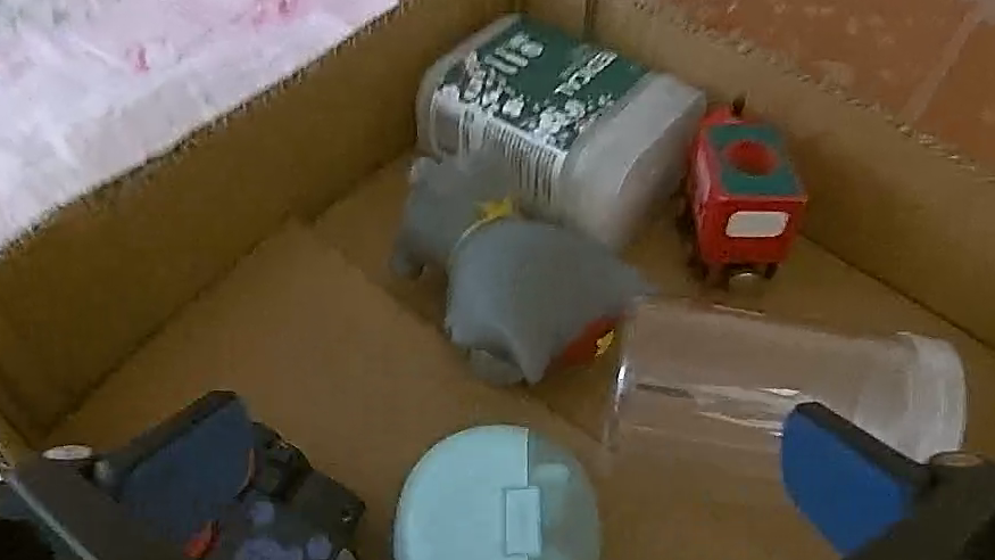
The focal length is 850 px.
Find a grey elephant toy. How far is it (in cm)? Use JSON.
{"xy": [537, 299], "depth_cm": 22.3}
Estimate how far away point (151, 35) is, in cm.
38.7
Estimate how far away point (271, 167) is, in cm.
26.7
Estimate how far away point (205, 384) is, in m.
0.245
